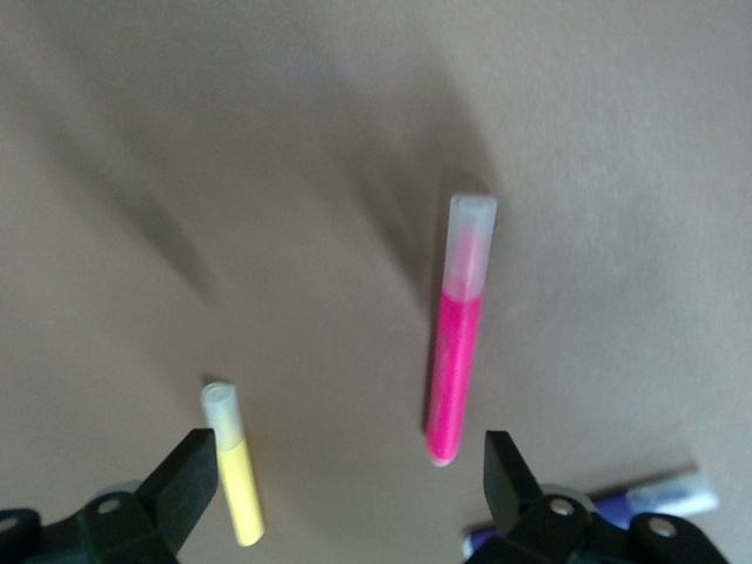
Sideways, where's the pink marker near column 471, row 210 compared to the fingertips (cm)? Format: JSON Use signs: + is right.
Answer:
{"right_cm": 4.1}
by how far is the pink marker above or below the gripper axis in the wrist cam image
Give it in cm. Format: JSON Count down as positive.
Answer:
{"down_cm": -8.8}
